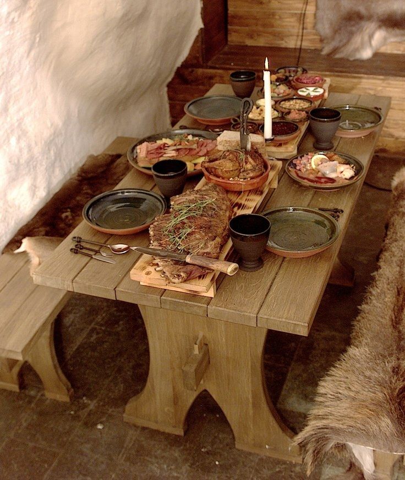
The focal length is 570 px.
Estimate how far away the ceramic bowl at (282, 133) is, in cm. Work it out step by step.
Endpoints: (260, 131), (299, 126)
Real size ≈ 18.3 cm
Size in pixels = √((299 − 260)² + (131 − 126)²) = 39 px
Depth = focal length × real size ÷ size in pixels = 570 × 18.3 ÷ 39 = 267.5 cm
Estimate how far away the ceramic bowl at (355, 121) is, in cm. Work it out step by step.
Endpoints: (340, 121), (382, 121)
Real size ≈ 21.7 cm
Size in pixels = 382 − 340 = 42 px
Depth = focal length × real size ÷ size in pixels = 570 × 21.7 ÷ 42 = 294.5 cm
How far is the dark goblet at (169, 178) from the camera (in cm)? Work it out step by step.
Endpoints: (168, 159), (168, 202)
Real size ≈ 16.9 cm
Size in pixels = 202 − 159 = 43 px
Depth = focal length × real size ÷ size in pixels = 570 × 16.9 ÷ 43 = 224.0 cm
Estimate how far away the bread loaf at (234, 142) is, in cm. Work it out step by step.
Endpoints: (216, 139), (265, 147)
Real size ≈ 21.4 cm
Size in pixels = √((265 − 216)² + (147 − 139)²) = 50 px
Depth = focal length × real size ÷ size in pixels = 570 × 21.4 ÷ 50 = 244.0 cm
